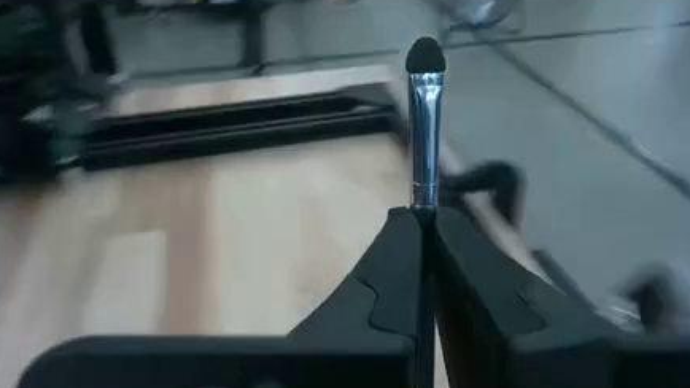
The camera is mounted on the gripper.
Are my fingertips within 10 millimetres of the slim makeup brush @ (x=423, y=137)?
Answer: Nope
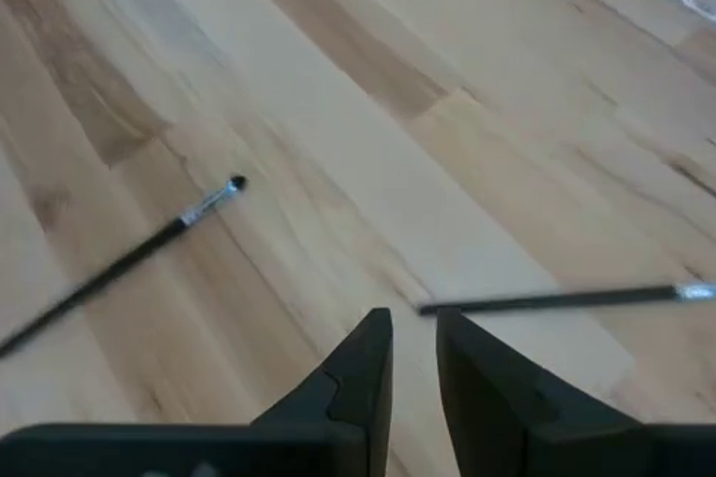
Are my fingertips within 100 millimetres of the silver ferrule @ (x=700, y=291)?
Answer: Nope
